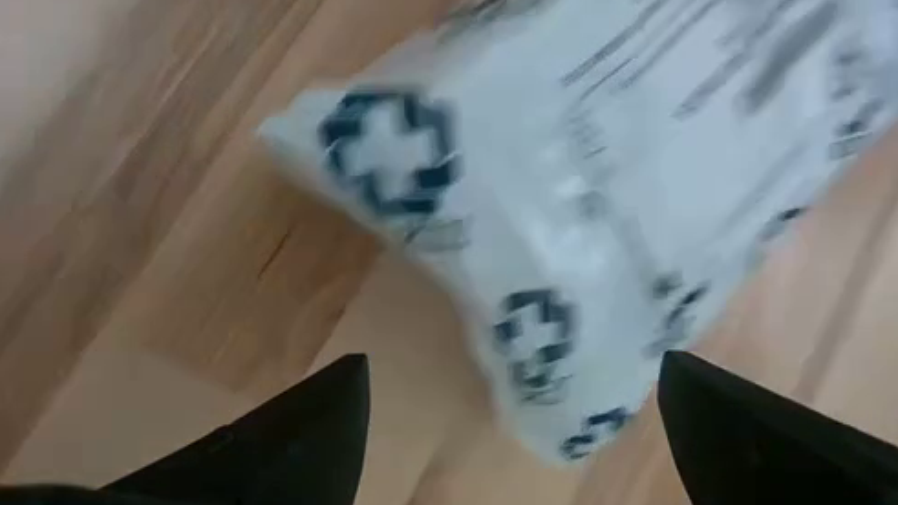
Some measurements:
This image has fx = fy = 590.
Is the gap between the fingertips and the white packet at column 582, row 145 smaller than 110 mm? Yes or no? Yes.
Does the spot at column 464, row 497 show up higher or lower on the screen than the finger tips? Lower.
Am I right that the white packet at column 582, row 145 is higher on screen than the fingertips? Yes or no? Yes.
